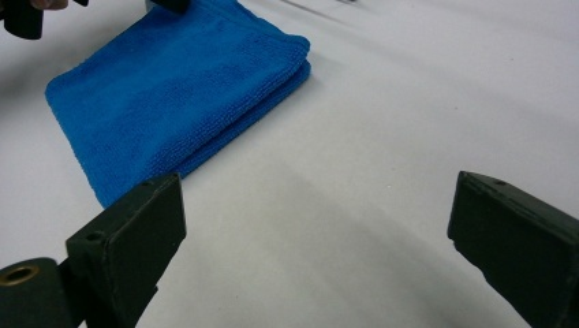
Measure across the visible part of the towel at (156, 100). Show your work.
True span: about 15.7 cm
Opposite edges: (77, 157), (268, 21)
Apparent span = sqrt((268 - 77)^2 + (157 - 21)^2) = 234 px
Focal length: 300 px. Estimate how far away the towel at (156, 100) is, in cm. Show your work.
Depth = focal length * true span / apparent span = 300 * 15.7 / 234 = 20.1 cm
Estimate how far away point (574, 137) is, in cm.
13.9
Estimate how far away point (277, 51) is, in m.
0.19
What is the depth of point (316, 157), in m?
0.16
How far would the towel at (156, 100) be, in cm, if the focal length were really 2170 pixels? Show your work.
Depth = focal length * true span / apparent span = 2170 * 15.7 / 234 = 145.6 cm
